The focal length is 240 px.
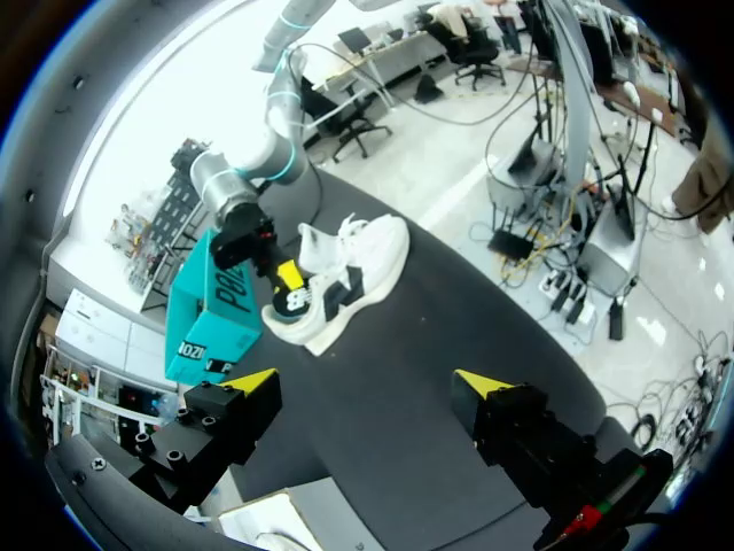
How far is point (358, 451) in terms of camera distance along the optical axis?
30.4cm

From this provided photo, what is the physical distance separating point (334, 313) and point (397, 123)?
251.8cm

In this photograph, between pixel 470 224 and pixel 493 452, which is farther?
pixel 470 224

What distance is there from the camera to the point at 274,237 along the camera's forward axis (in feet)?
1.209

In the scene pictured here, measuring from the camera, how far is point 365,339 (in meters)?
0.390

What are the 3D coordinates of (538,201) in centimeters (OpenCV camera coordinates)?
(73.7, -34.7, 81.6)

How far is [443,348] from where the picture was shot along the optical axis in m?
0.322

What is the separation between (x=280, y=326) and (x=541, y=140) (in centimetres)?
137.2

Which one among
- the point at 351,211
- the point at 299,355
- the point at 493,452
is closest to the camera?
the point at 493,452

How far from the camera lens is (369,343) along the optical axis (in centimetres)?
38.2

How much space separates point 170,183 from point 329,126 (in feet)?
6.237

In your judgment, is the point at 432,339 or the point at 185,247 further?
the point at 185,247

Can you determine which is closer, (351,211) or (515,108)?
(351,211)

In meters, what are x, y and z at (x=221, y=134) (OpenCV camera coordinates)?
(-1.776, -1.787, 2.151)

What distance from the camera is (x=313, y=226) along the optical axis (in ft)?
1.988

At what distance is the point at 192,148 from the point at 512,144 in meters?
2.987

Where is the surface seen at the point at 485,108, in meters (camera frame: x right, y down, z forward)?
(1.123, -1.651, 1.668)

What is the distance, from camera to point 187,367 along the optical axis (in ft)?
1.456

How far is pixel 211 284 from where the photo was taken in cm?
47.2

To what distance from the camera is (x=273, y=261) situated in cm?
35.4

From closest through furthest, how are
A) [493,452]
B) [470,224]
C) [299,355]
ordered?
[493,452]
[299,355]
[470,224]

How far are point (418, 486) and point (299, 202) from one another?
0.760 meters

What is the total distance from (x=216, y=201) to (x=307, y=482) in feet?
1.717
